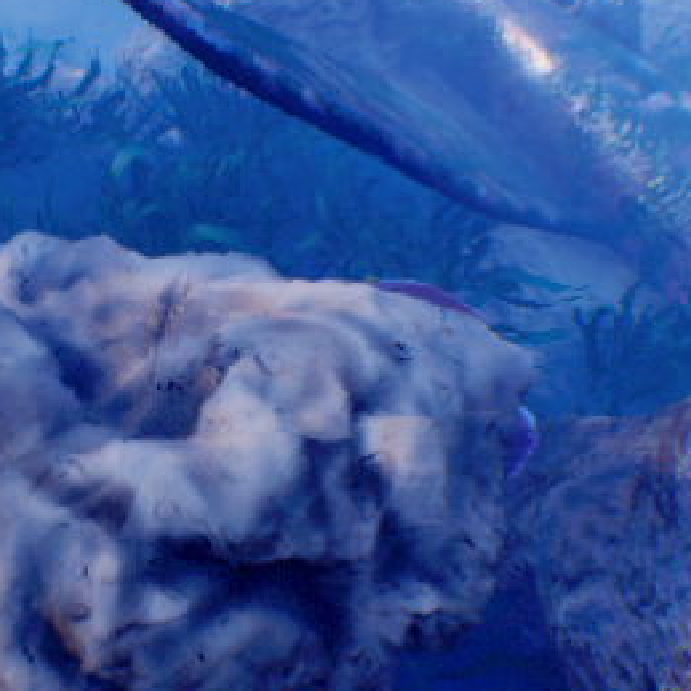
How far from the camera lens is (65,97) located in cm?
772

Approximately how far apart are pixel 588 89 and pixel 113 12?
1146 cm

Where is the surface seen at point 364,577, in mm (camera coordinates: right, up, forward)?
(49, -976, 3683)

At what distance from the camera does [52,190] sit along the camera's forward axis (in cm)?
739

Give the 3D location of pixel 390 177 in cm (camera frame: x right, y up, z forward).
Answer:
(38, 175, 929)

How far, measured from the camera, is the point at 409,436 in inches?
144

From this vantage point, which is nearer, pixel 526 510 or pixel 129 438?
pixel 129 438

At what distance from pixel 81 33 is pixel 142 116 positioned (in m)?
10.6

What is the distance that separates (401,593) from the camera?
3.69 m

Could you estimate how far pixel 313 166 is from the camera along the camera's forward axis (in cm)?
879

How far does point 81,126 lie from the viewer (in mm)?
7815

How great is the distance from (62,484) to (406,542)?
149 cm

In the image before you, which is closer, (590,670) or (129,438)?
(129,438)

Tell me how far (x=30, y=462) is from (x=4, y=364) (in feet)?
1.79

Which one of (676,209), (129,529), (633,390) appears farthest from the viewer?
(676,209)

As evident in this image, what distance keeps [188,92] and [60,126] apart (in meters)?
1.33

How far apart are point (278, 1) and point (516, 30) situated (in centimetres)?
256

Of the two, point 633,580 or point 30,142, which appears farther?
point 30,142

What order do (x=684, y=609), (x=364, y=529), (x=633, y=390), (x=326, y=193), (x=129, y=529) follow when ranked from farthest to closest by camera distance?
(x=326, y=193)
(x=633, y=390)
(x=684, y=609)
(x=364, y=529)
(x=129, y=529)

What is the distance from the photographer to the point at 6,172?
7.28 m

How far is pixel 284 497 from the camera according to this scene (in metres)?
3.35

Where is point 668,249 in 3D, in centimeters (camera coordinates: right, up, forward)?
(281, 87, 879)

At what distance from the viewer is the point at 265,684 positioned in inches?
133
